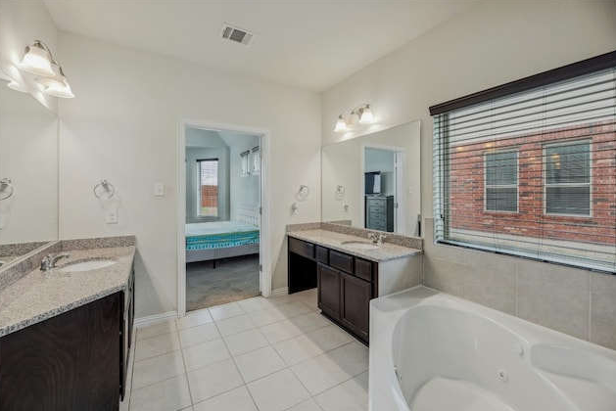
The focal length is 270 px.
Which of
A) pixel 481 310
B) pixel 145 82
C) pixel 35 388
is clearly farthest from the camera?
pixel 145 82

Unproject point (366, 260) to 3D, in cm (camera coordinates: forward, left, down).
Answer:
(216, -48, 45)

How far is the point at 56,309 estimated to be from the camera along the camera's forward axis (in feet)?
3.78

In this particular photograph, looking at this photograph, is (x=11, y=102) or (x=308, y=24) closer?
(x=11, y=102)

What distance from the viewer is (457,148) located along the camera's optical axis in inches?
82.7

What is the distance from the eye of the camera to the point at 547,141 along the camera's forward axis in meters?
1.61

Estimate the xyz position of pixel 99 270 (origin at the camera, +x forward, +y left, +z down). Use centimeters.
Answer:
(171, 134, 42)

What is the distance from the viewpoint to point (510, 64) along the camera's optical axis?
176cm

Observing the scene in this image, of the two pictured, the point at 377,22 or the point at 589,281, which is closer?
the point at 589,281

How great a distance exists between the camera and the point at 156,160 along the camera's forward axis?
2.60m

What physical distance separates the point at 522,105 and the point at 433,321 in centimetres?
156

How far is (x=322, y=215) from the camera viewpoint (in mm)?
3613

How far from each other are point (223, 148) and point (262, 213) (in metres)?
3.67

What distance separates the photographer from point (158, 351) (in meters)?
2.15

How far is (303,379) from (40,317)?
150cm

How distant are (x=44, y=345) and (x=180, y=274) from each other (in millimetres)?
1580

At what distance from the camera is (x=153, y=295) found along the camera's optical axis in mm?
2628

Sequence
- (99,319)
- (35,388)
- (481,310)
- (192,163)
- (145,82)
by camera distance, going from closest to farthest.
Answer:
(35,388), (99,319), (481,310), (145,82), (192,163)

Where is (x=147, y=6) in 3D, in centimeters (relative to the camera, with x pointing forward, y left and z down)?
(198, 120, -149)

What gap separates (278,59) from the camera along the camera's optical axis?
108 inches

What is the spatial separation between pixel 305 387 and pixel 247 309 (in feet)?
4.40

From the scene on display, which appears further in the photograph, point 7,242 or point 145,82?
point 145,82

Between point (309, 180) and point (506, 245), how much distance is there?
2.26 meters
